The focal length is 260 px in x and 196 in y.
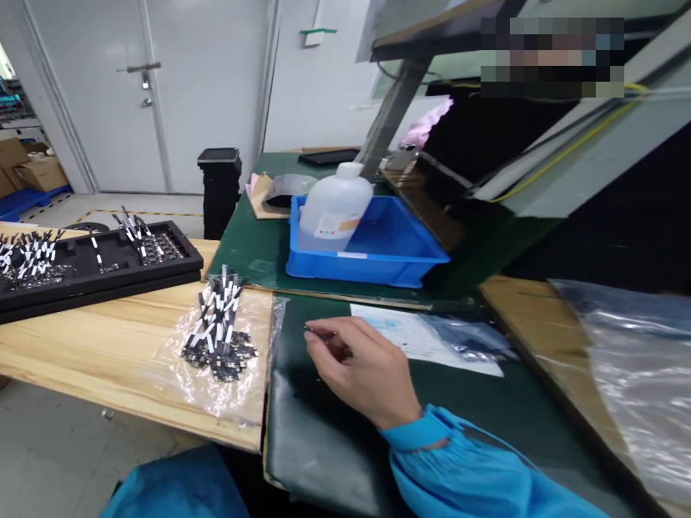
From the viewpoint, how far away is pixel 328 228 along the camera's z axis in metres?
0.534

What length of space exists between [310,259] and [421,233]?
7.54 inches

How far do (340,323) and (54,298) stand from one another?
0.430 m

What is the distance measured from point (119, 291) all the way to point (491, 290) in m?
0.611

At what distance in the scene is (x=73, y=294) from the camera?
0.302 metres

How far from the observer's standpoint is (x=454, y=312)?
580 millimetres

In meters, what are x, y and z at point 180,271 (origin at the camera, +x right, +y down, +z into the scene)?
(-0.254, 0.032, 0.420)

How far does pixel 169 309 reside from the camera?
0.391 meters

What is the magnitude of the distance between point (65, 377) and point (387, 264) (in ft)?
1.759

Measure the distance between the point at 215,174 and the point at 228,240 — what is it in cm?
66.6

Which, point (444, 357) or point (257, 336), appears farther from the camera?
point (444, 357)

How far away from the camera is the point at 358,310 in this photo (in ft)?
1.705

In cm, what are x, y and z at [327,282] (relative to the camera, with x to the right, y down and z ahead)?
(-2.5, 5.5, 53.6)

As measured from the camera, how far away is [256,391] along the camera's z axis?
33.7cm

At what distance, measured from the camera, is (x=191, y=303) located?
41.3 centimetres

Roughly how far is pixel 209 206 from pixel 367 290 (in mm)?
890

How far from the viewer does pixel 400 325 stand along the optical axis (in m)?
0.518

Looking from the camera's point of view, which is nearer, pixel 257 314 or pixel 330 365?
pixel 330 365

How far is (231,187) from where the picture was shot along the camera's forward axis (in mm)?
1126

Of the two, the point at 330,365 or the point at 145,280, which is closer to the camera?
the point at 330,365

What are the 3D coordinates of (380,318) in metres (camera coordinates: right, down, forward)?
(0.047, 0.122, 0.519)
